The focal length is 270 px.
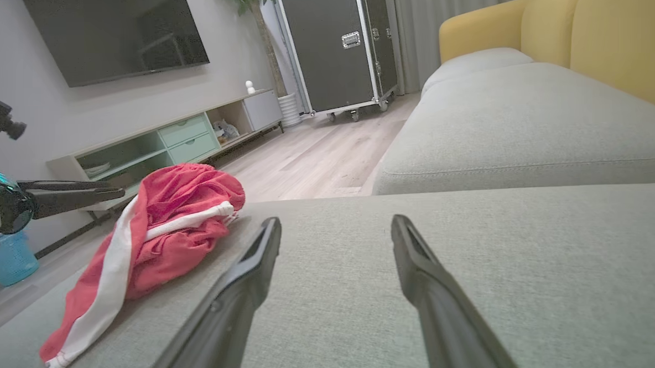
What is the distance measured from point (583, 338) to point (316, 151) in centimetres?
198.5

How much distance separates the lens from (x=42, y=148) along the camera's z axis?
163.0 centimetres

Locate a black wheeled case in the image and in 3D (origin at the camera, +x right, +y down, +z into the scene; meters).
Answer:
[337,43], at (0.089, -1.192, 2.408)

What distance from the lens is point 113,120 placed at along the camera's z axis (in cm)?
198.6

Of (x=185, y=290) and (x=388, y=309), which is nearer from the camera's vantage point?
(x=388, y=309)

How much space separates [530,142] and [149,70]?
253.7 centimetres

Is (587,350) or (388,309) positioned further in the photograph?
(388,309)

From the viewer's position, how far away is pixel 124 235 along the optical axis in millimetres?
303

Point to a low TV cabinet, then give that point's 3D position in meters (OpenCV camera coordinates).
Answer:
(160, 143), at (-1.186, -0.287, 1.976)

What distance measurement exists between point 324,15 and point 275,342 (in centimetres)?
262.8

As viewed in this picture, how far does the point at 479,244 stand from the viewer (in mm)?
240

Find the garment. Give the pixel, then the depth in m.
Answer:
[166,226], 0.314 m

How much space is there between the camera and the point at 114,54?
6.363 ft

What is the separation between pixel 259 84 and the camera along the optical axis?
326.4cm

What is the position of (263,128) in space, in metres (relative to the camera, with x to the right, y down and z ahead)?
(-0.644, -0.552, 2.798)

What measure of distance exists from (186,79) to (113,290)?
8.770 feet

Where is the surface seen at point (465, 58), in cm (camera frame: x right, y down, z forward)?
(99.7, -90.7, 200.2)

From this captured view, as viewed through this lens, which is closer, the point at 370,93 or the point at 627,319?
the point at 627,319

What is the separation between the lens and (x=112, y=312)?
26.6 cm

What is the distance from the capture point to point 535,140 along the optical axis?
1.531 feet
